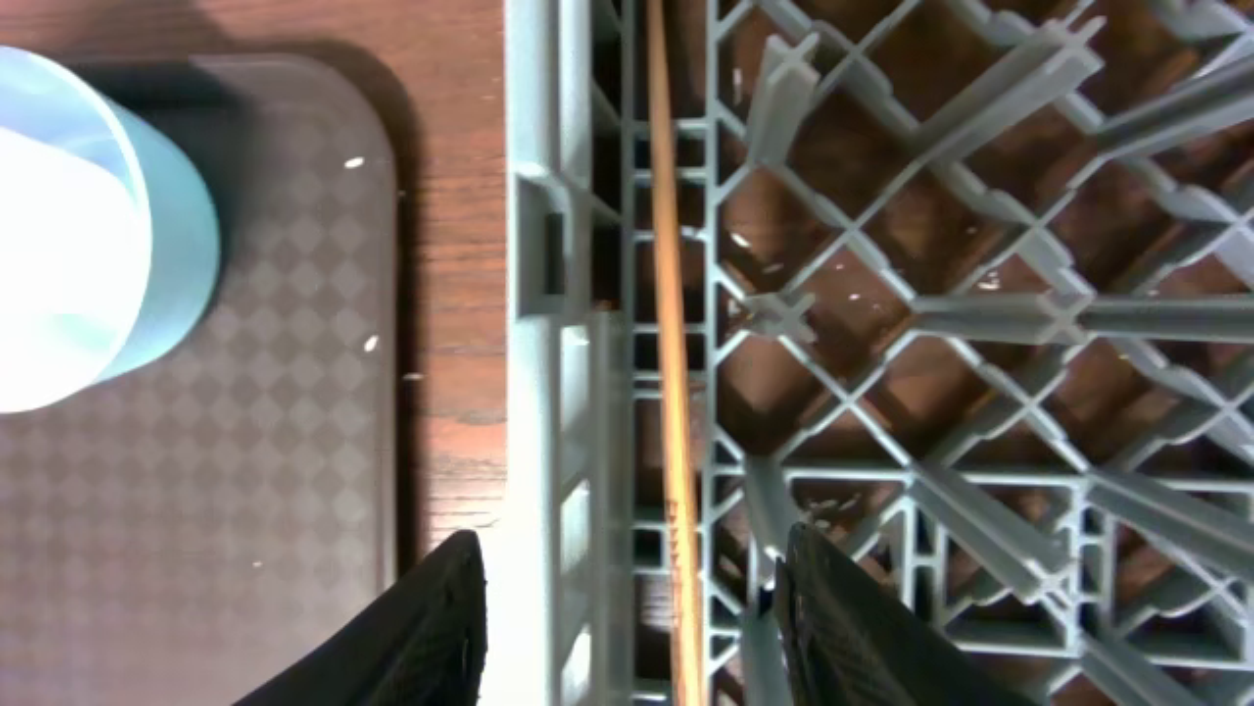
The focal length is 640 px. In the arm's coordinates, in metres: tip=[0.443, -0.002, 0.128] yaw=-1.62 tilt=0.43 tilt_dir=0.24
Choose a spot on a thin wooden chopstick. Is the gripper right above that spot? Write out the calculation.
Thin wooden chopstick: pixel (680, 499)
Going straight down, the gripper lands at: (666, 453)
Error right in the picture ≈ 0.005 m
Error up in the picture ≈ -0.014 m
Picture right, in the arm's axes = (cos(yaw), sin(yaw)) = (cos(-1.62), sin(-1.62)) = (-0.049, -0.999)
Picture up, in the arm's axes = (-sin(yaw), cos(yaw)) = (0.999, -0.049)
Move = error right × picture right + error up × picture up = 0.005 × (-0.049, -0.999) + (-0.014) × (0.999, -0.049) = (-0.014, -0.004) m
Target = tip + move = (0.443, -0.002) + (-0.014, -0.004) = (0.429, -0.006) m
Length of the move = √((-0.014)² + (-0.004)²) = 0.015 m
Lined up (within 0.02 m)? 0.015 < 0.02, so yes
